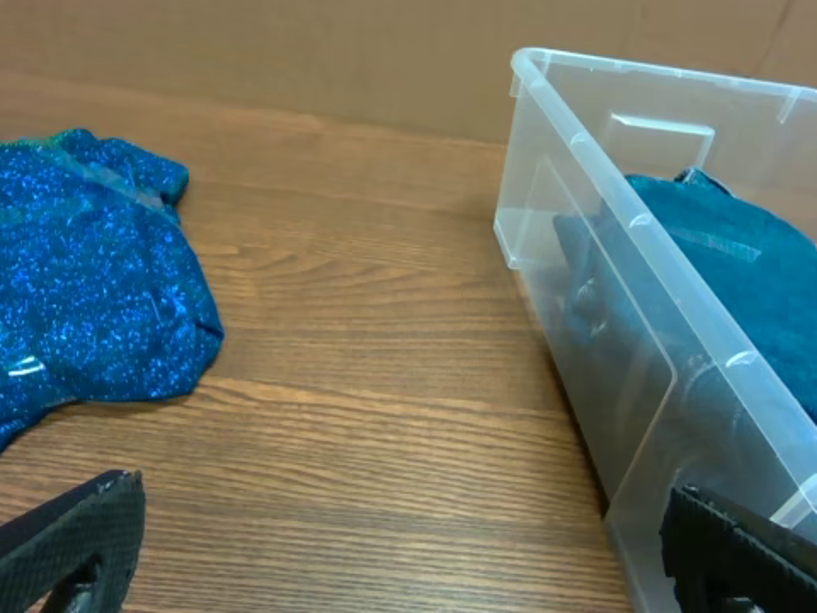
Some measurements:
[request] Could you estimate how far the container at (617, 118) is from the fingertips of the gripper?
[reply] approximately 41.3 centimetres
